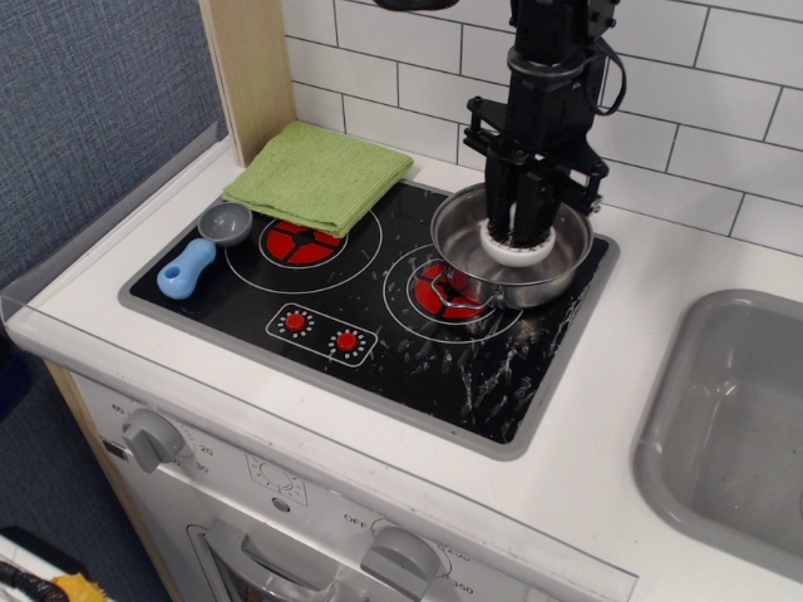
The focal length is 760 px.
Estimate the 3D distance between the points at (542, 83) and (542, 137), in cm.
3.0
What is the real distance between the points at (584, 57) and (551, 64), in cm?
2.7
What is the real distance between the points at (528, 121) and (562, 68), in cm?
3.5
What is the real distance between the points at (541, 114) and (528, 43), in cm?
3.7
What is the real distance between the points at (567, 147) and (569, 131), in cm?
1.3
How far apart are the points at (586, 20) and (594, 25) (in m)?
0.009
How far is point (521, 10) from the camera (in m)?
0.380
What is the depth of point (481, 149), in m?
0.464
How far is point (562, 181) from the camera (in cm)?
42.5
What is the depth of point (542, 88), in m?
0.394
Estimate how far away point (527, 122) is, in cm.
41.3
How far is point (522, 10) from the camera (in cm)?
38.0
